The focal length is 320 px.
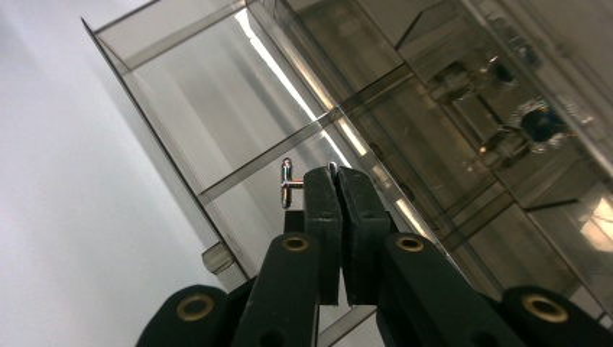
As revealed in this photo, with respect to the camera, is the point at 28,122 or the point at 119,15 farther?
the point at 119,15

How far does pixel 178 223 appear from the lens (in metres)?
0.157

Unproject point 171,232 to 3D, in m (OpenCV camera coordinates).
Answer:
(-0.067, 0.029, 0.155)

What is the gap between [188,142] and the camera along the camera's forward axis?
169 millimetres

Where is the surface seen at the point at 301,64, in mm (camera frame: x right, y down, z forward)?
(-3, -66, 192)

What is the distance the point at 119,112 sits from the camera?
0.167 meters

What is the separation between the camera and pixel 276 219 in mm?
164

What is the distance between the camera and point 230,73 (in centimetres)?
18.4

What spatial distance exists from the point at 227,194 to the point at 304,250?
0.103 m

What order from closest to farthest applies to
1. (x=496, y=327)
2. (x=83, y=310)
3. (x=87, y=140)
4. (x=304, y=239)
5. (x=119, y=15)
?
(x=496, y=327)
(x=304, y=239)
(x=83, y=310)
(x=87, y=140)
(x=119, y=15)

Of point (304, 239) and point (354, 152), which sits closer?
point (304, 239)

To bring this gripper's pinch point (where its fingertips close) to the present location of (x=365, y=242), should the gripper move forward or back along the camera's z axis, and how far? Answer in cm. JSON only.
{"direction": "back", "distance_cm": 3.6}

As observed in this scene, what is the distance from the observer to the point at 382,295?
0.073 meters

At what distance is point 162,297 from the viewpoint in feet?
0.482

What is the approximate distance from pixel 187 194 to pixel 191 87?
0.203 ft

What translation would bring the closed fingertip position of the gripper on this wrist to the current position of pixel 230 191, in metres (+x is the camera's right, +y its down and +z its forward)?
(-0.048, 0.003, 0.053)

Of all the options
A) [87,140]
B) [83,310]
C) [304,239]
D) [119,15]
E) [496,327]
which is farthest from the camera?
[119,15]

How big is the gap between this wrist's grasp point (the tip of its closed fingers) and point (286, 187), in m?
0.019

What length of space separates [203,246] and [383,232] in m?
0.108

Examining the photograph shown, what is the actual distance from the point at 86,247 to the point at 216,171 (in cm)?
7.0

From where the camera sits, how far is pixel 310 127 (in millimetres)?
182

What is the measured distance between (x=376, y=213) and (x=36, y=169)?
6.62 inches

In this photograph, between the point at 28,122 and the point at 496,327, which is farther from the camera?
the point at 28,122

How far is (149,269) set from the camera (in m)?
0.149

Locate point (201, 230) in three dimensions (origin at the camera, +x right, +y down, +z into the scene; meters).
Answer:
(-0.052, 0.029, 0.158)

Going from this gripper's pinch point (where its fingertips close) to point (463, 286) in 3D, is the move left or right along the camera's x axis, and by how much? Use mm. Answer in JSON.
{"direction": "right", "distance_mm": 20}

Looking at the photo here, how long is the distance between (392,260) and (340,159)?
116 mm
